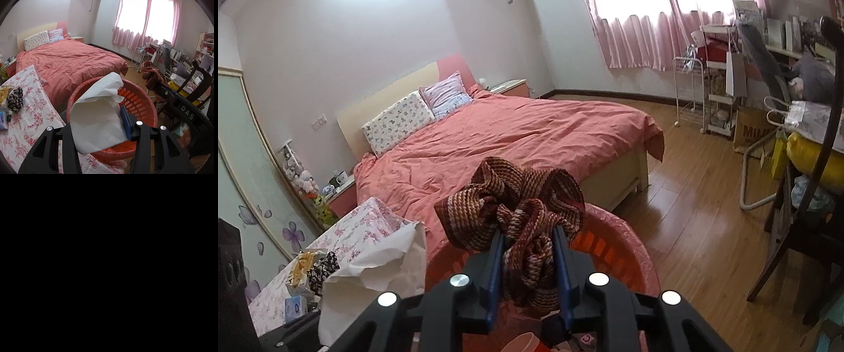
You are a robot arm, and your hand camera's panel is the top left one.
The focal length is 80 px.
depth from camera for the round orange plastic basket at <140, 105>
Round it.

Around 12 inches.

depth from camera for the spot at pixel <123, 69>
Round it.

Around 49 inches.

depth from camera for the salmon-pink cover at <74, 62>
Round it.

Around 33 inches.

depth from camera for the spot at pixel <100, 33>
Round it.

Around 97 inches.

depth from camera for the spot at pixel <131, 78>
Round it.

Around 66 inches.

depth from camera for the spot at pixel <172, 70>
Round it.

Around 34 inches.

